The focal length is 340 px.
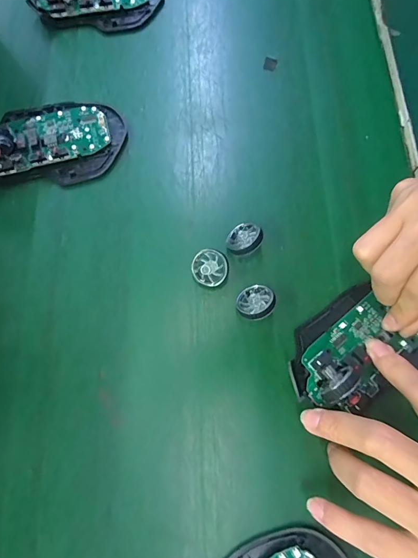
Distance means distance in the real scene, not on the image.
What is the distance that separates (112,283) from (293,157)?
17.4 centimetres

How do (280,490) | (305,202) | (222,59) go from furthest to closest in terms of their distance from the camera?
(222,59) > (305,202) > (280,490)

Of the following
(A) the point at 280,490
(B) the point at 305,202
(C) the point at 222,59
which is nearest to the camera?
(A) the point at 280,490

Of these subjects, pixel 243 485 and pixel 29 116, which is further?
pixel 29 116

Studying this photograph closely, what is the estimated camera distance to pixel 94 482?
216 mm

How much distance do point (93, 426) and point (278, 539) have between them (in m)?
0.13

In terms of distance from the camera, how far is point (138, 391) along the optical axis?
0.23 metres

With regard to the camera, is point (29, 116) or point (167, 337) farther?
point (29, 116)

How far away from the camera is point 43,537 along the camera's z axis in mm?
209

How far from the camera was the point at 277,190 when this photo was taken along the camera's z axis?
0.884ft

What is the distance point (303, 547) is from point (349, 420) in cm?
8.5

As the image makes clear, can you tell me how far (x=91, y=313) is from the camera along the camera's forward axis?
24.0cm

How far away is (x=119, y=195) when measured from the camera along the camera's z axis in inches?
10.47

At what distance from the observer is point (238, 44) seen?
1.000 feet

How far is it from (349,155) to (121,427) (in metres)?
0.27

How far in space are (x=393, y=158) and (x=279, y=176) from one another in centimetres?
9.5

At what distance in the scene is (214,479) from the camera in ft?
0.71

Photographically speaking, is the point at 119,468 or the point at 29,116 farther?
the point at 29,116

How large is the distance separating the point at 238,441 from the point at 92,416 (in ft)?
0.32

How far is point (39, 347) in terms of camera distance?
0.771ft

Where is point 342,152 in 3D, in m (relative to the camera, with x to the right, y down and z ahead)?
(0.108, -0.103, 0.277)

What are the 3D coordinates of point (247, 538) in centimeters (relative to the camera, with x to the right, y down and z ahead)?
(2.3, 15.4, 20.7)

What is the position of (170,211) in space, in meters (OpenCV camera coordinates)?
(-0.029, -0.052, 0.262)
